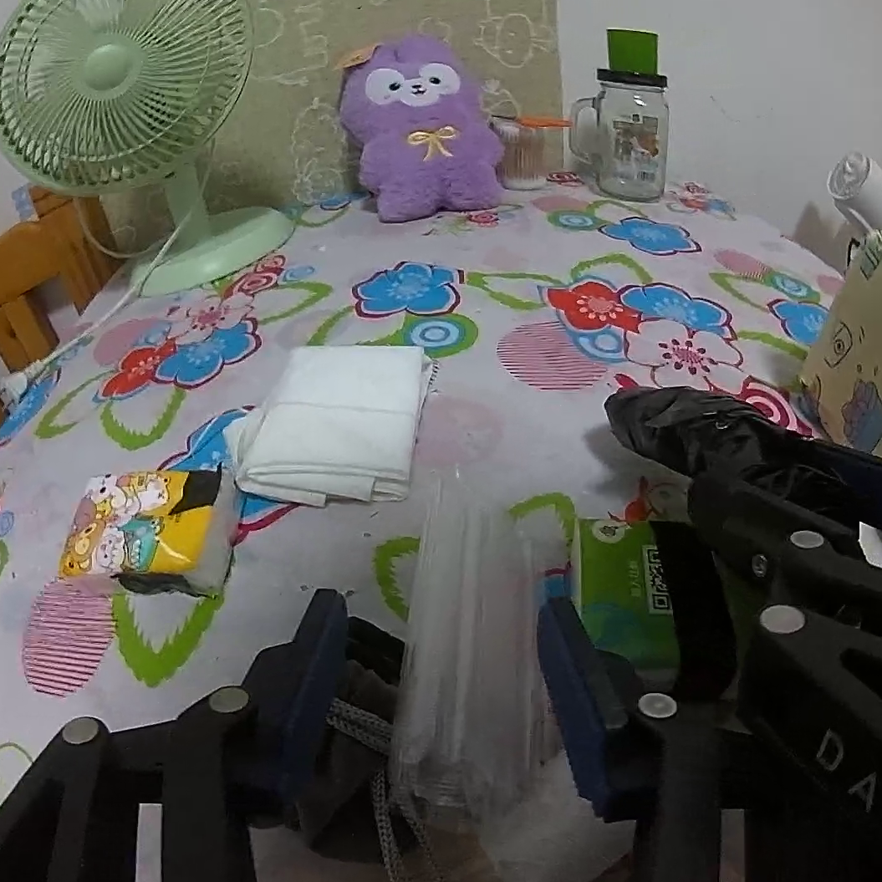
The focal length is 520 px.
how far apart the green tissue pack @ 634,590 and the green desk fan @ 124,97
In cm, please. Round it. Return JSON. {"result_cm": 42}
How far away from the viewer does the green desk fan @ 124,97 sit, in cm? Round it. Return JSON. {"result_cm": 24}
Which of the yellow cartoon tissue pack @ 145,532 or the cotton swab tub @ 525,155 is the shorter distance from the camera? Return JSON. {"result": "yellow cartoon tissue pack"}
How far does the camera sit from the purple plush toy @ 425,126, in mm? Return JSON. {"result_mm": 393}
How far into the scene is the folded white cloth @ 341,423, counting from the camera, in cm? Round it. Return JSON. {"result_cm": 20}
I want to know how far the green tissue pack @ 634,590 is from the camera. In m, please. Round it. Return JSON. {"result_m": 0.14}
